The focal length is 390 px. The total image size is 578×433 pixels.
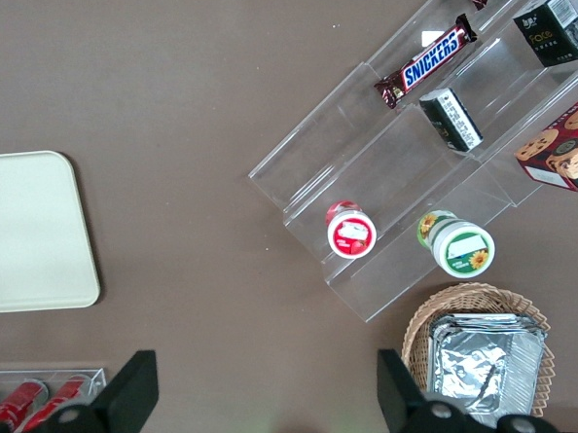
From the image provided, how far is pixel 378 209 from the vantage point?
0.59 metres

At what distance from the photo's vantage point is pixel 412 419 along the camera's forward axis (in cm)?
9.7

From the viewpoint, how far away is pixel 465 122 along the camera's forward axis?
418 mm

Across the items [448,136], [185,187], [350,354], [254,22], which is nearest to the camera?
[448,136]

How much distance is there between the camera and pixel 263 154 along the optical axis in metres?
0.58

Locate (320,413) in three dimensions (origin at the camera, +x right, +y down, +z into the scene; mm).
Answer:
(57, 352, 689)

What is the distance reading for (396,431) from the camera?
103mm

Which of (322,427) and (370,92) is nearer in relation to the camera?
(370,92)

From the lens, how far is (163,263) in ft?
2.08

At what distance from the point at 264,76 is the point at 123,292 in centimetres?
42.0

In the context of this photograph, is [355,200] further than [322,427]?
No

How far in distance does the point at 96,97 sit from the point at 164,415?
556 millimetres

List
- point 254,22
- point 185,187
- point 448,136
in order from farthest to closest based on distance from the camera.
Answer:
point 185,187
point 254,22
point 448,136

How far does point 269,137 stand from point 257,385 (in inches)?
17.01

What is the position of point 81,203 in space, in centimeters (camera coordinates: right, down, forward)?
(-32.6, -2.0, 61.5)

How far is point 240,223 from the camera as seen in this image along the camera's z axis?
0.61 metres

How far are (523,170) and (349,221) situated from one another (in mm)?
264

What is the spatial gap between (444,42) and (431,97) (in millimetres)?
83

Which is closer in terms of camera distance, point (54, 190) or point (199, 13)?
point (199, 13)

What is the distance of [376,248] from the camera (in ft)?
1.83

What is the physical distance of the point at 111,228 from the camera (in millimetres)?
625

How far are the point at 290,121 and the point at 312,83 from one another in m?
0.06

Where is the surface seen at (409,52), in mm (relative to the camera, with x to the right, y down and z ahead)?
(166, -228, 536)
